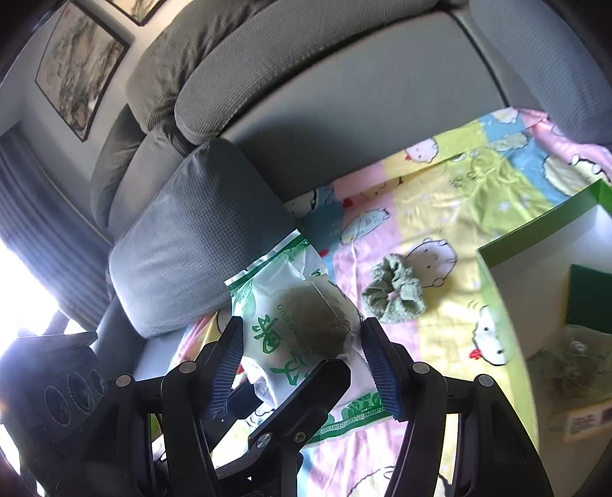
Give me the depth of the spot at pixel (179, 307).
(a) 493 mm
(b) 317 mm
(a)
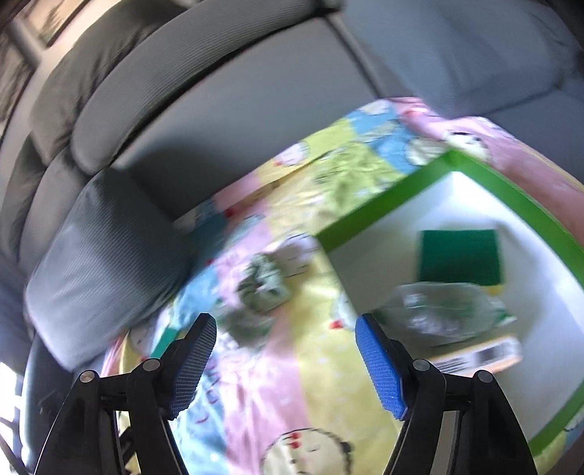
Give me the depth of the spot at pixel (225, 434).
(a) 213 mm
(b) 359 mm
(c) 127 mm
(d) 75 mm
(a)
